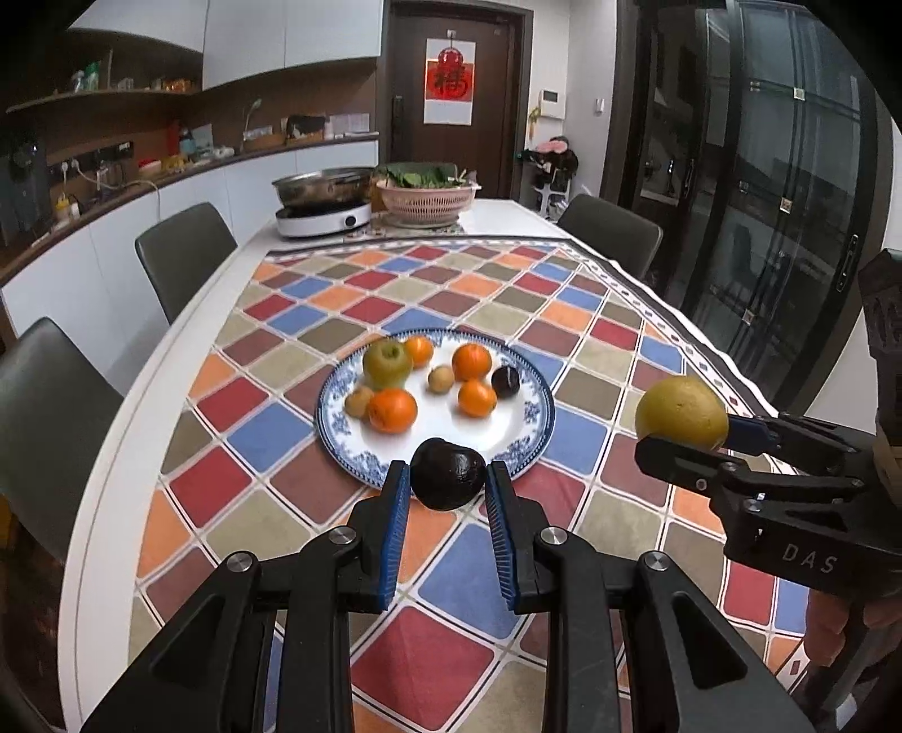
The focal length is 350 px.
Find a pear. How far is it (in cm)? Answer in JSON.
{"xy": [681, 414], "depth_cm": 12.8}
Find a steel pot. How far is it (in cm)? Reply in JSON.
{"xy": [323, 198], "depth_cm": 66.5}
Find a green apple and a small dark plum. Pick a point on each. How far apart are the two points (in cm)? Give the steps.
Green apple: pixel (387, 364), depth ~ 30.6 cm
Small dark plum: pixel (449, 474), depth ~ 11.3 cm
Gap in the image plane ~ 7.2 cm
Depth gap = 30.6 - 11.3 = 19.3 cm
Distance = sqrt(gap in the image plane**2 + depth gap**2) = sqrt(7.2**2 + 19.3**2) = 20.6 cm
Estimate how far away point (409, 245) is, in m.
0.67
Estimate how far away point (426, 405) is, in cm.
31.9
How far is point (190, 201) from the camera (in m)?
1.04
